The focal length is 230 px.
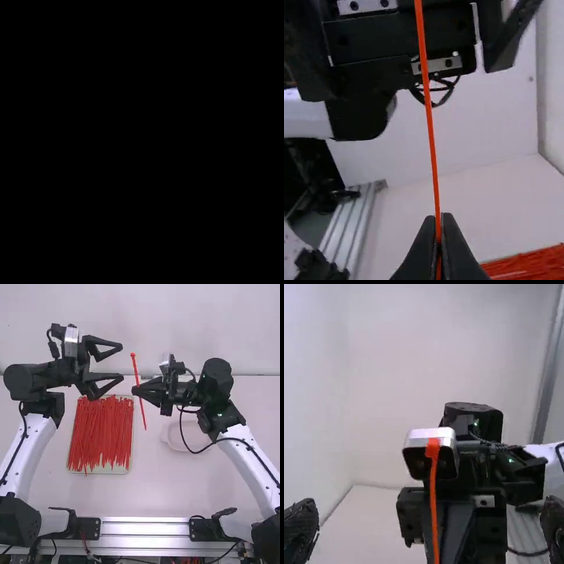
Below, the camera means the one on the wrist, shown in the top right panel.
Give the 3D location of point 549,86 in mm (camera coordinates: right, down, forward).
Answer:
(434, -185, 763)

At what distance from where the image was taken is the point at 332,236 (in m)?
0.686

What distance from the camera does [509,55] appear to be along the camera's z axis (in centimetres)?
12.9

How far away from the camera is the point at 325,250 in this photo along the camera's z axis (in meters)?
0.640

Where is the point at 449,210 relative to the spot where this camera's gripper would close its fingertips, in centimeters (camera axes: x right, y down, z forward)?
(7.5, 19.0, 62.8)

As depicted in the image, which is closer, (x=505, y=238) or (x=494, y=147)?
(x=505, y=238)

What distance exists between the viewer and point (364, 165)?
87.7 cm

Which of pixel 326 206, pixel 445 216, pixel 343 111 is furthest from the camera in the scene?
pixel 326 206

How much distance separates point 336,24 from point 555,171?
837 mm

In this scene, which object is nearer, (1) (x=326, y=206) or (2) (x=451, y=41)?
(2) (x=451, y=41)

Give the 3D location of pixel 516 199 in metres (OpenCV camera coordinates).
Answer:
(0.290, 0.188, 0.698)

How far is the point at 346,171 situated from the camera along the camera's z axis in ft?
2.899

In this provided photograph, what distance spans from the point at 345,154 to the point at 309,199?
1631 mm

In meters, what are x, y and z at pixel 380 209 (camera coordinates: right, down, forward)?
(-0.150, 0.242, 0.801)

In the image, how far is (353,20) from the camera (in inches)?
5.89

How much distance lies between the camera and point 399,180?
90.9 centimetres

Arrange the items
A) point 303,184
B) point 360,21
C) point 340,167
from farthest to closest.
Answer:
1. point 303,184
2. point 340,167
3. point 360,21

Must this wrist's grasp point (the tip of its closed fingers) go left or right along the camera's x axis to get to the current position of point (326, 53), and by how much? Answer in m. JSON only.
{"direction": "left", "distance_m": 0.064}

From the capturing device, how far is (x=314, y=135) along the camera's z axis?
0.858ft

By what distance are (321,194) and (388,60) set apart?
2.252 meters

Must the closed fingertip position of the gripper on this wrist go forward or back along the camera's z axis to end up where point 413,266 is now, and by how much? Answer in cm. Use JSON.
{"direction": "back", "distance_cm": 3.7}

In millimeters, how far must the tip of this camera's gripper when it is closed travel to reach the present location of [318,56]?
105

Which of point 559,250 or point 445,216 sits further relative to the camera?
point 559,250

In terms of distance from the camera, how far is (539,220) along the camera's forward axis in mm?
606

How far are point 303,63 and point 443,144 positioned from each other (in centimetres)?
76.7

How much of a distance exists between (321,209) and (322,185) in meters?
0.211

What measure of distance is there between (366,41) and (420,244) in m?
0.133
